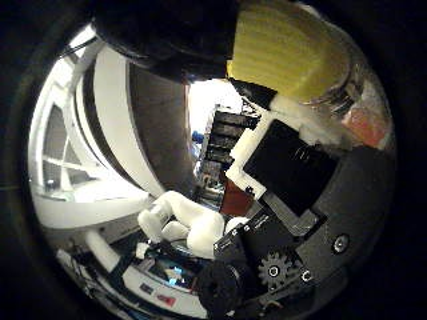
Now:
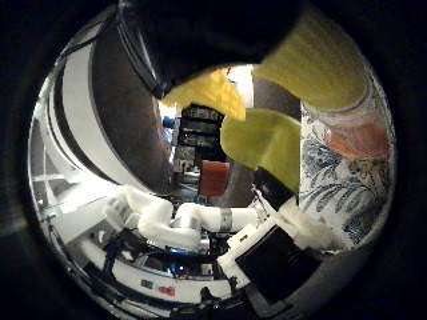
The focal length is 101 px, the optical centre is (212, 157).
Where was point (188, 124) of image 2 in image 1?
[216, 140]
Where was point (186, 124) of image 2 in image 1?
[214, 140]
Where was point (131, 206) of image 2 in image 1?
[176, 214]
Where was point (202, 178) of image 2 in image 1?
[225, 194]
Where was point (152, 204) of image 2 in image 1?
[205, 216]
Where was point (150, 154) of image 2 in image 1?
[177, 164]
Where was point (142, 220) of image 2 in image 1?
[194, 233]
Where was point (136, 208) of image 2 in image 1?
[184, 218]
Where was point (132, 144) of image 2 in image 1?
[162, 153]
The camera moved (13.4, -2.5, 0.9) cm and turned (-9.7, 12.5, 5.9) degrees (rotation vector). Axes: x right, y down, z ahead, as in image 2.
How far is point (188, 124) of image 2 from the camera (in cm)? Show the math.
In image 1: (216, 140)
Lens distortion: small
With the camera's turn undone = (216, 140) rotated by (9.7, -12.5, -5.9) degrees = (191, 122)
Shift in x = 191 − 188 = 3 px, too small to triangulate
Depth ≈ 353.5 cm
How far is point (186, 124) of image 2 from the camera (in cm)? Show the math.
In image 1: (214, 140)
Lens distortion: small
With the camera's turn undone = (214, 140) rotated by (9.7, -12.5, -5.9) degrees = (188, 122)
Shift in x = 188 − 186 = 2 px, too small to triangulate
Depth ≈ 352.8 cm
